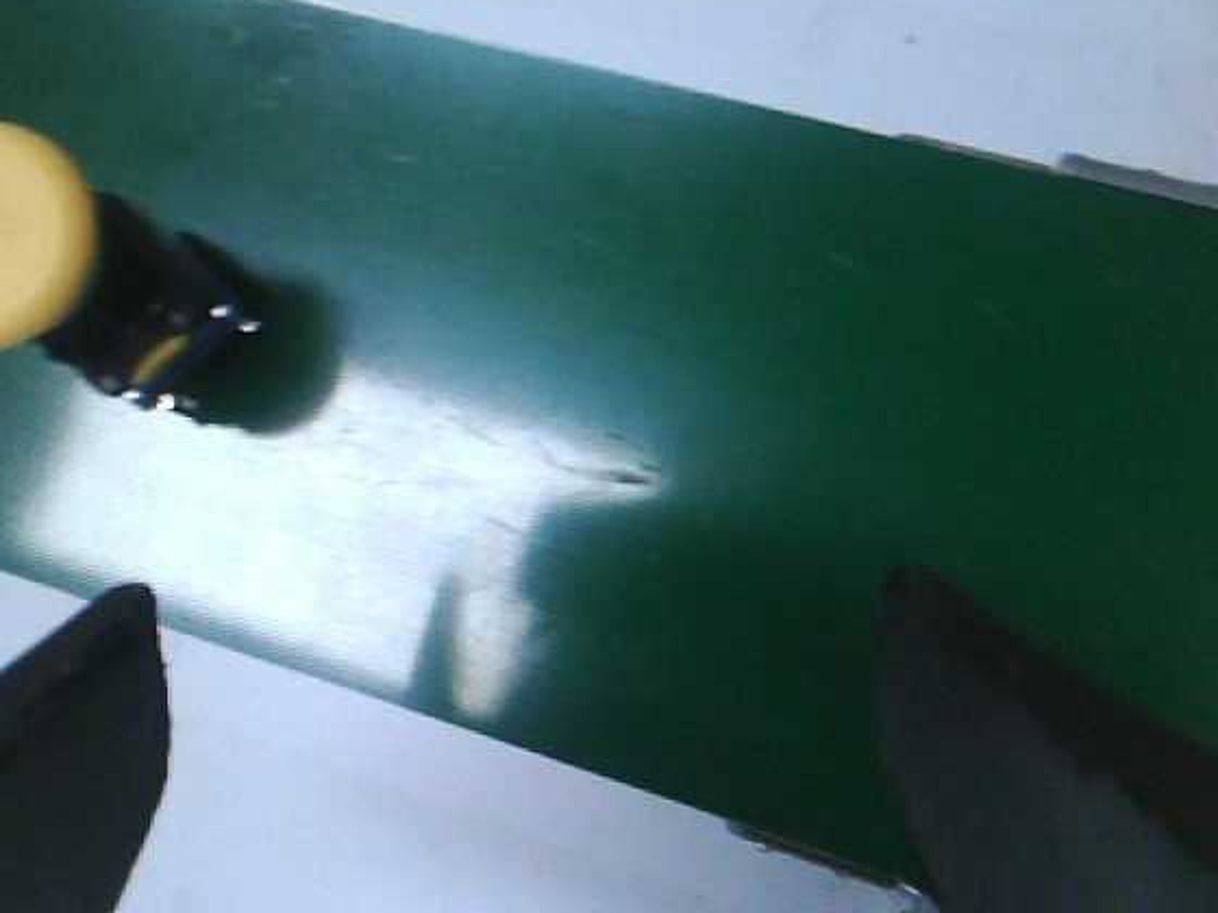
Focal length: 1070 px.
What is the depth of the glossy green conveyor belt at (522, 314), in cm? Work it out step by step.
Real span: about 14.3 cm
Opposite edges: (430, 712), (579, 70)
Apparent span = sqrt((579 - 430)^2 + (712 - 70)^2) = 659 px
Distance from the camera = focal length * real span / apparent span = 1070 * 14.3 / 659 = 23.2 cm
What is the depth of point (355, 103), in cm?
24.6
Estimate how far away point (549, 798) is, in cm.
28.5
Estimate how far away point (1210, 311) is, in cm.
22.1
